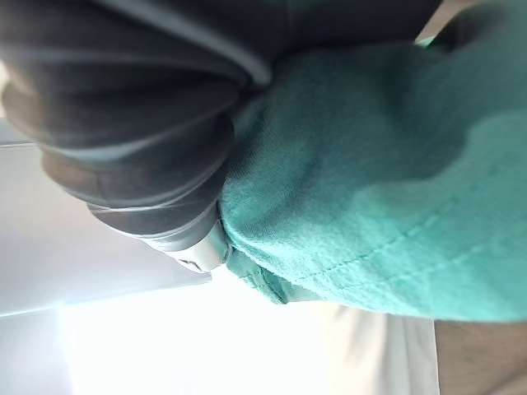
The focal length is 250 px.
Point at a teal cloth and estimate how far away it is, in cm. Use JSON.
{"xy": [375, 188], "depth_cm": 6.0}
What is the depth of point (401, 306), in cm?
7.1
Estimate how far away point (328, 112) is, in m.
0.064
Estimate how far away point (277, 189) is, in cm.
7.2
